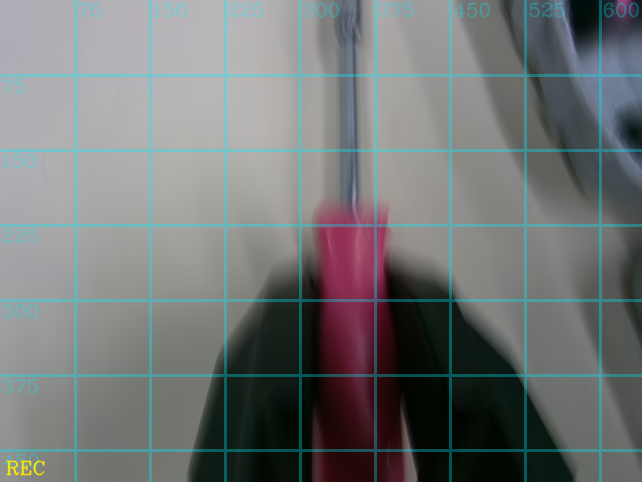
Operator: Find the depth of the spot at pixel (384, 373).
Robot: 7.8 cm
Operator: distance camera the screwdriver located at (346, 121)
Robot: 10.9 cm
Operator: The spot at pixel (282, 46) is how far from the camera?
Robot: 12.8 cm
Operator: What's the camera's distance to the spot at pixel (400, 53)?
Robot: 12.3 cm
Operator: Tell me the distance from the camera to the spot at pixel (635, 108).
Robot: 10.7 cm
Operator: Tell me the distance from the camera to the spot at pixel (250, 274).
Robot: 10.8 cm
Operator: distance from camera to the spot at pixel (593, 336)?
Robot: 10.1 cm
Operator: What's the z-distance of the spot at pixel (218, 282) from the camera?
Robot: 10.8 cm
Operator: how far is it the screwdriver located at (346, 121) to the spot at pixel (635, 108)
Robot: 8.0 cm
